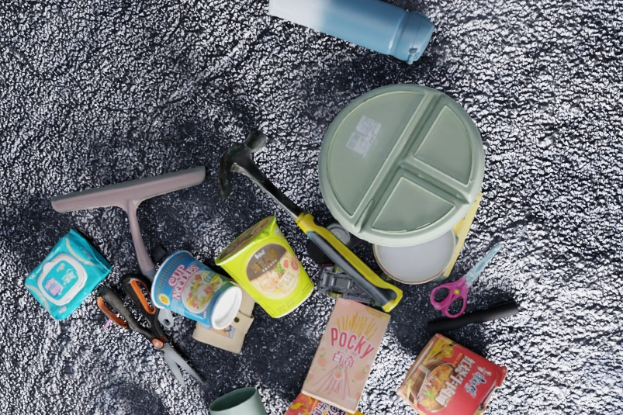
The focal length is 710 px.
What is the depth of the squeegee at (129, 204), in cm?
110.3
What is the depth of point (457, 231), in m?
1.02
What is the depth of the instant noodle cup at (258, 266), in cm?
105.4
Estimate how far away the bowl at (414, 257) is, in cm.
101.2
